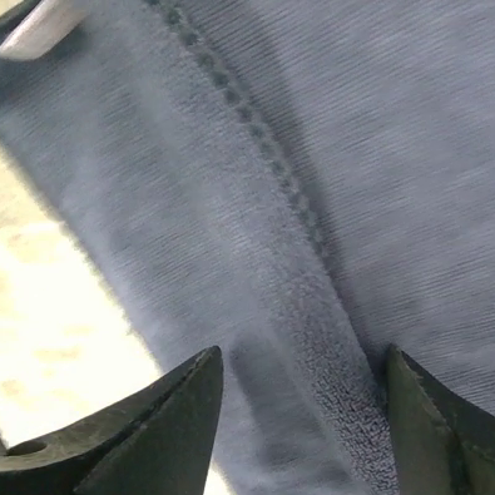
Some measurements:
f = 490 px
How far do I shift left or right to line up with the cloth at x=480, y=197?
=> Right: 0.046 m
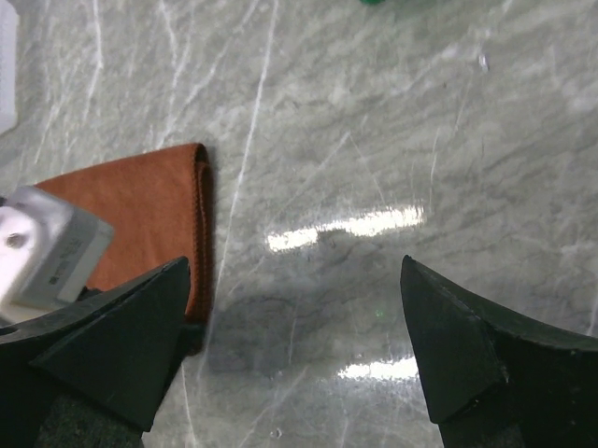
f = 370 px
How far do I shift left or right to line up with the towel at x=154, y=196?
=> Left: 0.127 m
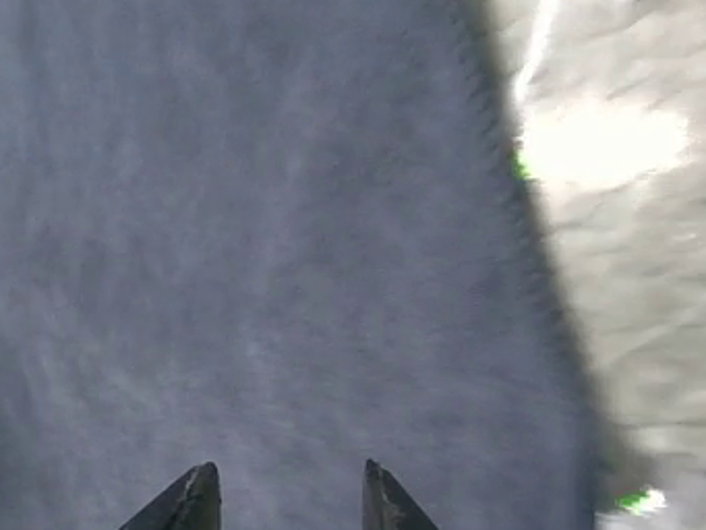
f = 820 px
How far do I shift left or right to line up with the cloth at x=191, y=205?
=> Left: 0.034 m
